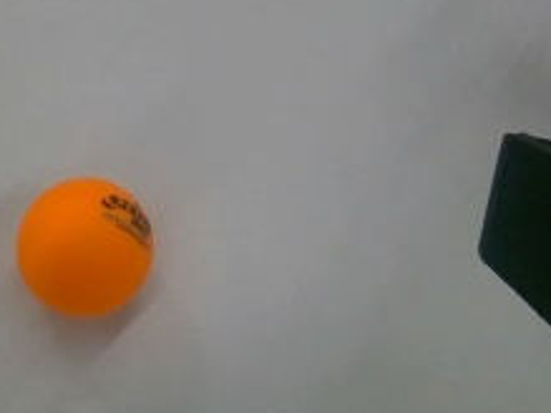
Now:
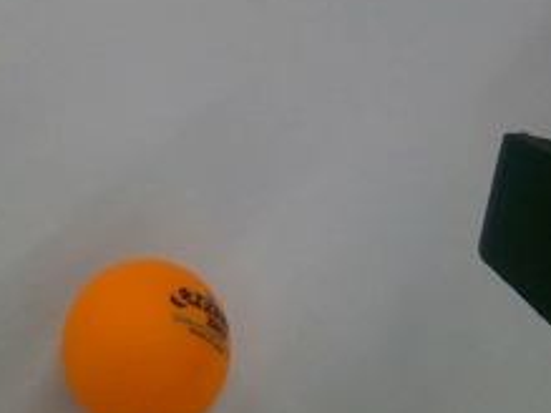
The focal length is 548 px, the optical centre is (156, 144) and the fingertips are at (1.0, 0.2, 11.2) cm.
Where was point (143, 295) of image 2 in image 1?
[81, 202]
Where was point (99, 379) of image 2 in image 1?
[45, 265]
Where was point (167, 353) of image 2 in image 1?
[99, 245]
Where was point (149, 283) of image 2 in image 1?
[87, 193]
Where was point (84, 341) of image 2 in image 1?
[34, 239]
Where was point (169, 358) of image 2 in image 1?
[101, 249]
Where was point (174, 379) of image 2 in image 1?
[105, 264]
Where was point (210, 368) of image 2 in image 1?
[134, 258]
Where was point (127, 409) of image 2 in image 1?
[67, 290]
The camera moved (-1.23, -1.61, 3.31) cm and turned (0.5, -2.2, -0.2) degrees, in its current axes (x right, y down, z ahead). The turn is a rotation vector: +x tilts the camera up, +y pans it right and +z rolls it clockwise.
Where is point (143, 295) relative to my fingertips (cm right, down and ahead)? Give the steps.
Match in image 1: (81, 202)
Lens distortion: small
With the camera's turn undone = (81, 202) rotated by (-0.5, 2.2, 0.2) degrees = (102, 206)
Parallax in y = 206 - 295 = -89 px
Pixels from centre = 206 - 144 = 62 px
Depth = (focal length * move down - pixels from centre * move ahead) / parallax = (548 * (-1.61) - 62 * 3.31) / (-89) = (-882.28 - 205.22) / (-89) = -1087.5 / (-89) = 12.2 cm
Right of the camera = (x - centre x) * depth / focal length = (143 - 156) * 12.2 / 548 = -0.3 cm
Down from the camera = (y - centre y) * depth / focal length = (295 - 144) * 12.2 / 548 = 3.4 cm
Offset = (right, down, depth) - fingertips = (-0.3, 3.4, 12.2) - (1.0, 0.2, 11.2) = (-1.3, 3.2, 1.0) cm
If I closed now, would that point be between the fingertips? no
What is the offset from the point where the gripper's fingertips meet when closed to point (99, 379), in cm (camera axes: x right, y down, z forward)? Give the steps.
Match in image 1: (45, 265)
Lens distortion: small
With the camera's turn undone = (45, 265) rotated by (-0.5, 2.2, 0.2) degrees = (66, 269)
Parallax in y = 269 - 379 = -110 px
Pixels from centre = 269 - 144 = 125 px
Depth = (focal length * move down - pixels from centre * move ahead) / parallax = (548 * (-1.61) - 125 * 3.31) / (-110) = (-882.28 - 413.75) / (-110) = -1296.03 / (-110) = 11.8 cm
Right of the camera = (x - centre x) * depth / focal length = (99 - 156) * 11.8 / 548 = -1.2 cm
Down from the camera = (y - centre y) * depth / focal length = (379 - 144) * 11.8 / 548 = 5.1 cm
Offset = (right, down, depth) - fingertips = (-1.2, 5.1, 11.8) - (1.0, 0.2, 11.2) = (-2.2, 4.9, 0.6) cm
If I closed now, would that point be between the fingertips? no
